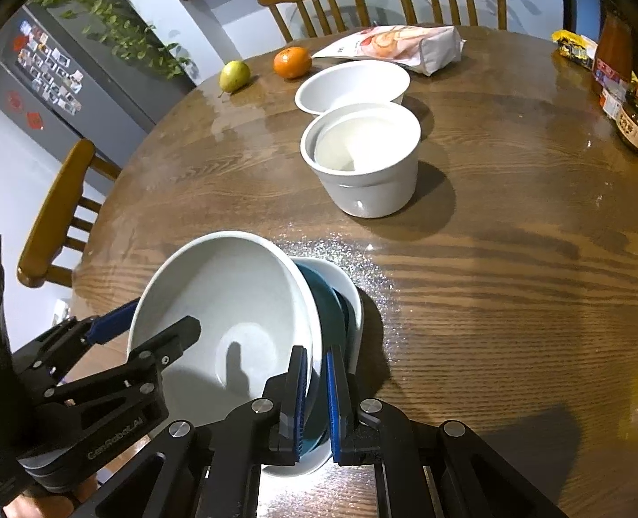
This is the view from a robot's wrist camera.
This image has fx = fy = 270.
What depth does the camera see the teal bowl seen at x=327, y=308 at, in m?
0.140 m
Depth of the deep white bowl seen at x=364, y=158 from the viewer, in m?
0.219 m
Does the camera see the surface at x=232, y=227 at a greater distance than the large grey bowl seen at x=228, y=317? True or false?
True
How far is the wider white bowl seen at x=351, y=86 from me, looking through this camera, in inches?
10.6 in
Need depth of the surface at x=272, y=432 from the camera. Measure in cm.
6.7 cm
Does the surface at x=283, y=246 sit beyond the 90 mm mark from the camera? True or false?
True
